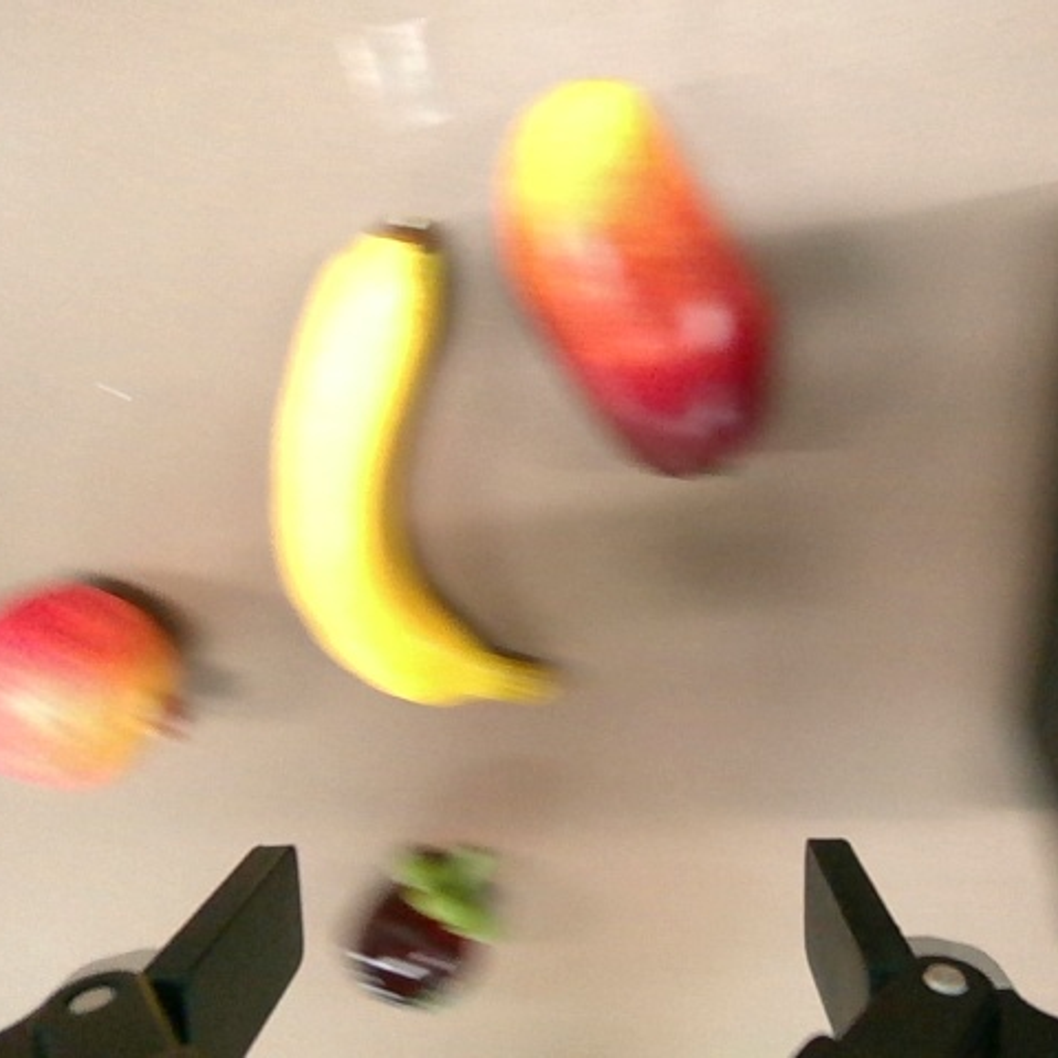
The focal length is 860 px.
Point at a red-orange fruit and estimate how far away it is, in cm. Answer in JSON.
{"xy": [51, 684], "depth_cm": 31.3}
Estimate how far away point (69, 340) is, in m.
0.319
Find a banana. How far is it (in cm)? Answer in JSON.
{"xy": [358, 490], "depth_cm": 29.7}
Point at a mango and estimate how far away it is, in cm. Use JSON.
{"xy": [631, 276], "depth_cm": 23.8}
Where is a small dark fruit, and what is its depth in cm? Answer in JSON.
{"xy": [417, 926], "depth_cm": 38.1}
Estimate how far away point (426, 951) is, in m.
0.380
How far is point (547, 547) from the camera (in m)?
0.338
